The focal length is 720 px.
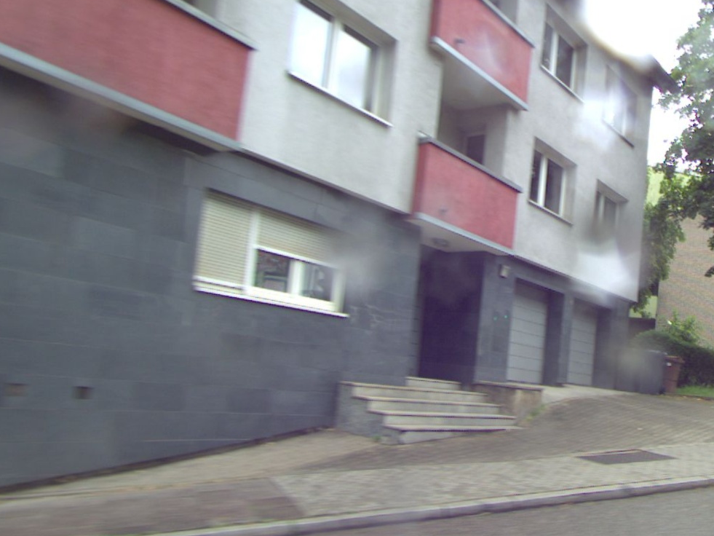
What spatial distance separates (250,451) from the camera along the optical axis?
9015mm

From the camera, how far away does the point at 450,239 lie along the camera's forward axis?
12.8 m

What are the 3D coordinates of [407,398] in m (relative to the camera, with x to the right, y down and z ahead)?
(0.77, 1.87, 10.68)

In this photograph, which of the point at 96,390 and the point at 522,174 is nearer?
the point at 96,390

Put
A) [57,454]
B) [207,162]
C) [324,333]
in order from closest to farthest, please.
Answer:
1. [57,454]
2. [207,162]
3. [324,333]

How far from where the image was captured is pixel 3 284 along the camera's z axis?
7.41 metres

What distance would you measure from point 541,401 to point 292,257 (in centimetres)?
568

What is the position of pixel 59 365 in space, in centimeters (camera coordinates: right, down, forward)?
(-288, 95, 769)

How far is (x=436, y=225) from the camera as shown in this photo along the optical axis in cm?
1178

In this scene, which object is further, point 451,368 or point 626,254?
point 626,254

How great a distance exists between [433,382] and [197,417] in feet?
16.2

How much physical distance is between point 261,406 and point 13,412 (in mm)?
2914

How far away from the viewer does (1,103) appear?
739 cm

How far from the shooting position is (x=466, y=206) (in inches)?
478

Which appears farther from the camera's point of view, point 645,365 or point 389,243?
point 645,365

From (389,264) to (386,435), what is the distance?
2781 mm

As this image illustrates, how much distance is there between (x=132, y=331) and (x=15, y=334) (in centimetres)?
114

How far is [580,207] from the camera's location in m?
15.7

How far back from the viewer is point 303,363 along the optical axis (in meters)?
10.0

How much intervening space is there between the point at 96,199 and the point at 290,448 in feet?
11.5

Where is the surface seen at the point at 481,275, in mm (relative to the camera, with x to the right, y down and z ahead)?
(2316, 129, 13137)

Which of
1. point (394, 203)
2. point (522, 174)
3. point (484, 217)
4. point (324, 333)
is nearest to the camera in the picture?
point (324, 333)

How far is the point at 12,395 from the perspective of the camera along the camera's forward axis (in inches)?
290
